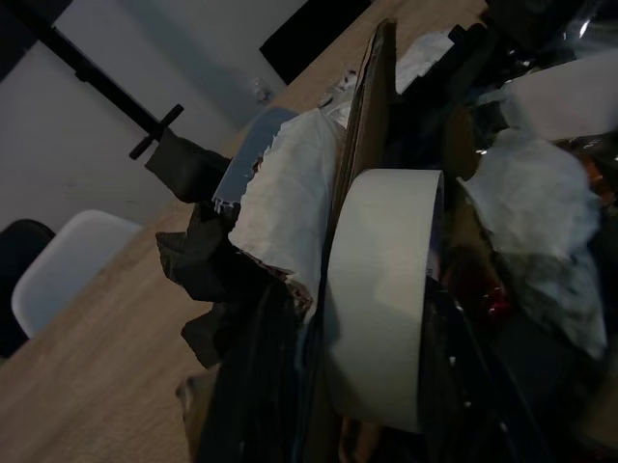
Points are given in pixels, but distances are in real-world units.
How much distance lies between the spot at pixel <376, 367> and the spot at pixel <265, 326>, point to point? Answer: 2.5 centimetres
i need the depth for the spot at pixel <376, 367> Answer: 7.9 centimetres
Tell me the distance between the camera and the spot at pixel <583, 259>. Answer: 8.7 centimetres
